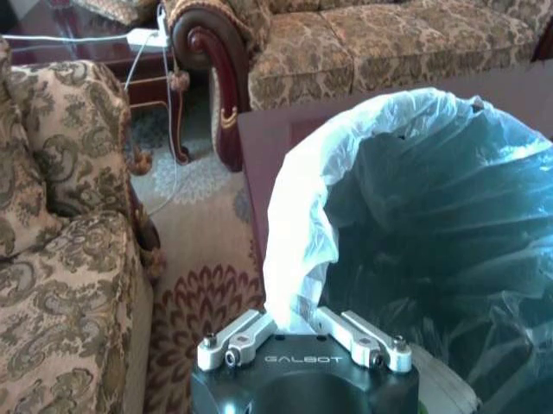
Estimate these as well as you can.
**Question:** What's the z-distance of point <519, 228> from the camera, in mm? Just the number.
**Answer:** 234

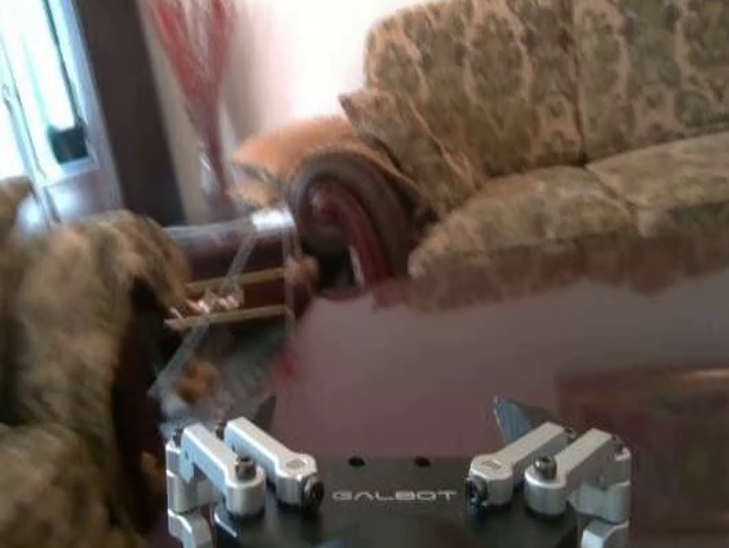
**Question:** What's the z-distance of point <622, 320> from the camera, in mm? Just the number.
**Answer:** 497

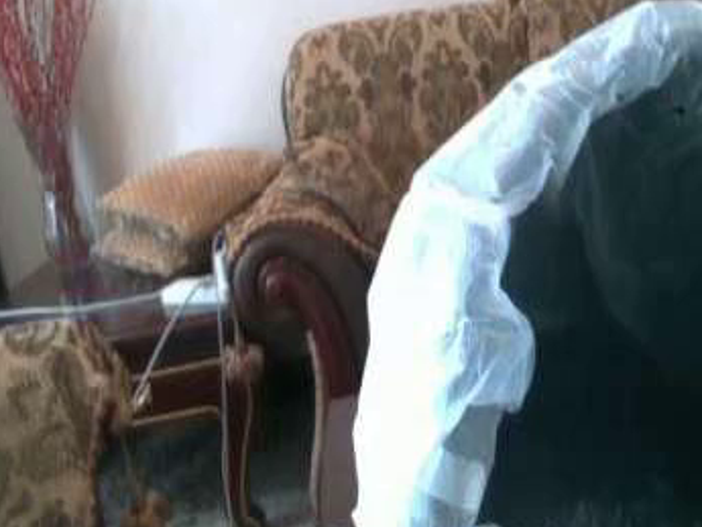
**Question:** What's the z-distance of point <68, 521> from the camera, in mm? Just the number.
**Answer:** 991

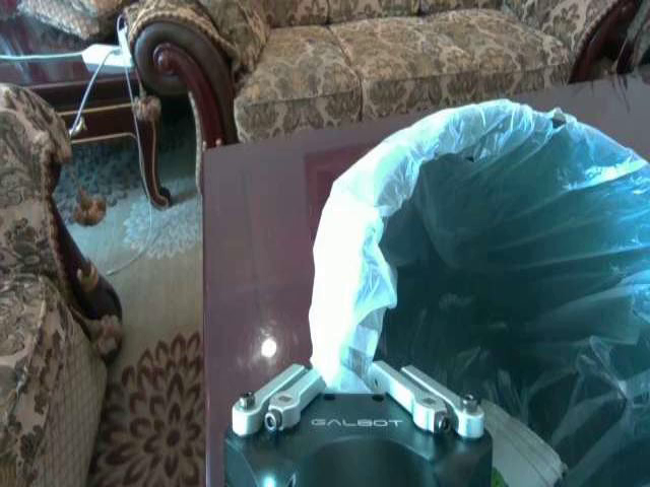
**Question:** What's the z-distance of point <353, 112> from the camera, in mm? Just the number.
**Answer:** 1382

